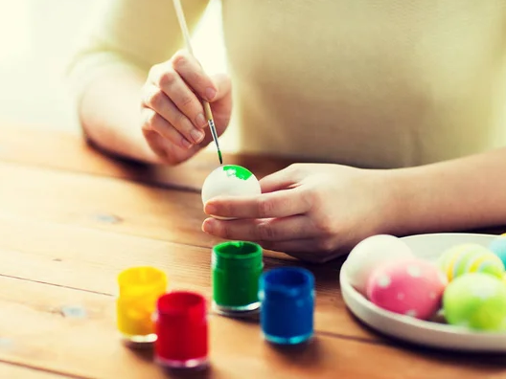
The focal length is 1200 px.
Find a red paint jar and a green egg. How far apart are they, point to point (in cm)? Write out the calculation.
Red paint jar: at (181, 330), depth ≈ 77.1 cm
Green egg: at (479, 302), depth ≈ 77.7 cm
Difference across the image ≈ 19.3 cm
Depth difference = 77.7 − 77.1 = 0.6 cm
Distance = √(difference across the image² + depth difference²) = √(19.3² + 0.6²) = 19.3 cm
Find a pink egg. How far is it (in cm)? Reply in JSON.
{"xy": [407, 287], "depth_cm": 80.2}
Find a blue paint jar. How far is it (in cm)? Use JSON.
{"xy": [287, 304], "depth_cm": 79.8}
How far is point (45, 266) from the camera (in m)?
0.93
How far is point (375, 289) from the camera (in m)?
0.82
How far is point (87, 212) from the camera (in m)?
1.05
